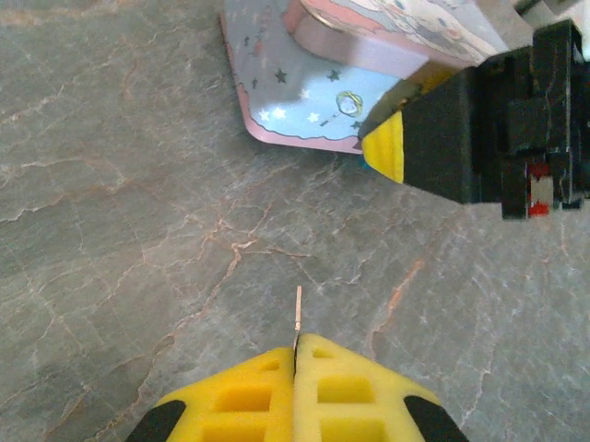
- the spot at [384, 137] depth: 7.4 inches
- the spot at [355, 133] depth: 8.3 inches
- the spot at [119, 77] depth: 7.8 inches
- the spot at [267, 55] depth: 6.9 inches
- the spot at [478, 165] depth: 6.3 inches
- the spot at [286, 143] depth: 8.0 inches
